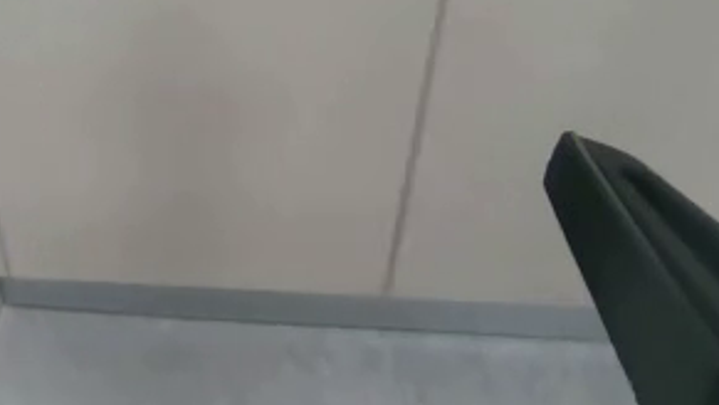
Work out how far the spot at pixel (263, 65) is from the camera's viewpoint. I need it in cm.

About 64.4 centimeters

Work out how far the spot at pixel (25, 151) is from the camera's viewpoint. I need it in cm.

About 66.4 centimeters

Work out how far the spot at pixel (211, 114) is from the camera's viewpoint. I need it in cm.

About 66.7 centimeters

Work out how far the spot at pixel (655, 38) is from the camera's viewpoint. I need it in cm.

About 67.9 centimeters

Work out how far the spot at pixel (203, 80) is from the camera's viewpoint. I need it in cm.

About 64.4 centimeters

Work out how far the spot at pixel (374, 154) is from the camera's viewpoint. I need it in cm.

About 71.6 centimeters

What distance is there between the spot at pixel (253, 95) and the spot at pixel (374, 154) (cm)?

About 12.4 centimeters

